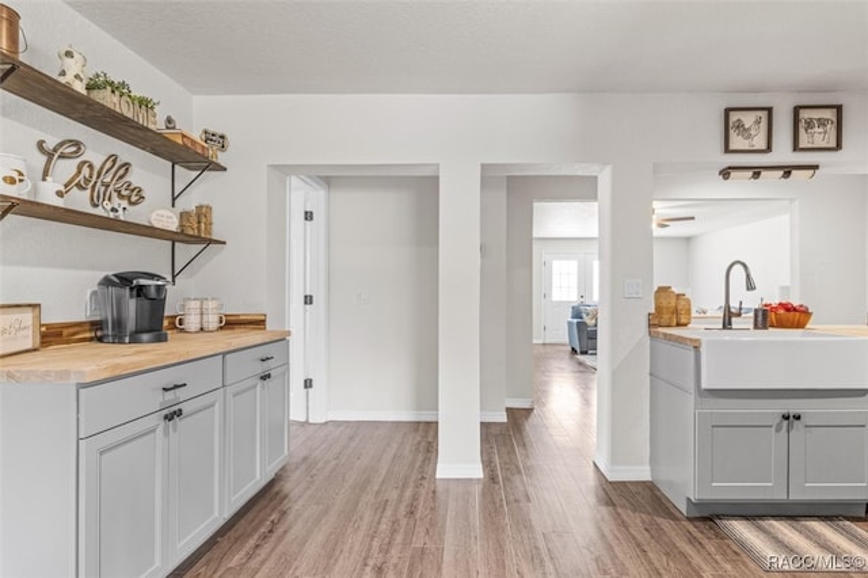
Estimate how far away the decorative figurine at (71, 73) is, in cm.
194.5
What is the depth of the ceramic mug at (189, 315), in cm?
282.2
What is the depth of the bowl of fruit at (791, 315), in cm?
310.4
